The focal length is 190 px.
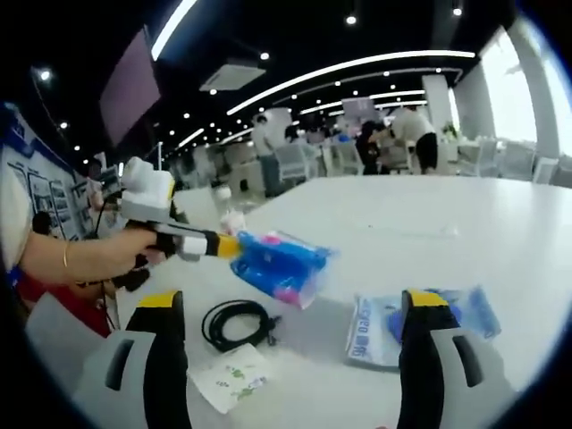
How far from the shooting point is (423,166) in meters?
1.833

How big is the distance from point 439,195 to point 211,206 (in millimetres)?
2119

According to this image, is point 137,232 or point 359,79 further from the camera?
point 359,79

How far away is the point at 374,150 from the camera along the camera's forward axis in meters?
2.261

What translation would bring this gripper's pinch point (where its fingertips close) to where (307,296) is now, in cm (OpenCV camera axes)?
(0.9, 4.0, 6.9)

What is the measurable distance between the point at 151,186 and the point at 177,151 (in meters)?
5.604

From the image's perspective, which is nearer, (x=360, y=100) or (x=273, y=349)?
(x=273, y=349)

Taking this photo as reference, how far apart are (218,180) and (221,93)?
2396 millimetres

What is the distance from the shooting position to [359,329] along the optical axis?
18.7cm

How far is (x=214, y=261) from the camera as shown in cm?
46.6

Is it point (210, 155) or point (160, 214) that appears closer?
point (160, 214)

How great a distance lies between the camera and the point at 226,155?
5.029 metres

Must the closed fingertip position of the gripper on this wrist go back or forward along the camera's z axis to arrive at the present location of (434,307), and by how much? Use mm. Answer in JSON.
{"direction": "back", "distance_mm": 65}

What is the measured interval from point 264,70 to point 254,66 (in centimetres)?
26.6

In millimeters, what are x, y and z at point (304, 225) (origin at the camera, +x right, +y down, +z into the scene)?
(43, 43, 562)

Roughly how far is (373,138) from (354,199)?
206.9cm

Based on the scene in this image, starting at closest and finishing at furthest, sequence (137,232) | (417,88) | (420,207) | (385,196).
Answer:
(137,232) → (420,207) → (385,196) → (417,88)

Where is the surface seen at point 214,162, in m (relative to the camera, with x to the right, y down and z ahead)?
(-2.157, -1.389, 4.982)

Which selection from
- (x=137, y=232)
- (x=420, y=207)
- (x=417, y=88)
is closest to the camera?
(x=137, y=232)

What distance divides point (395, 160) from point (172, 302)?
303.4 cm

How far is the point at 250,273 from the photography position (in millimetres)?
235

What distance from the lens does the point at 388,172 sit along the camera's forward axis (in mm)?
2394

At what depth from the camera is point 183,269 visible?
448 mm

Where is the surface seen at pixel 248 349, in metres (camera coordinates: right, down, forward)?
(-0.045, 0.151, 0.162)

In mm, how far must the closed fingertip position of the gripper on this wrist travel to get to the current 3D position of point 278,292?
82

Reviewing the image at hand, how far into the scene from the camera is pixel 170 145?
449.7 centimetres

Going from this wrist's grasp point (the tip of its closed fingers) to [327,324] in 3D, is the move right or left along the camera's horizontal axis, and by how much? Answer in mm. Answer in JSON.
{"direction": "right", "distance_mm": 42}
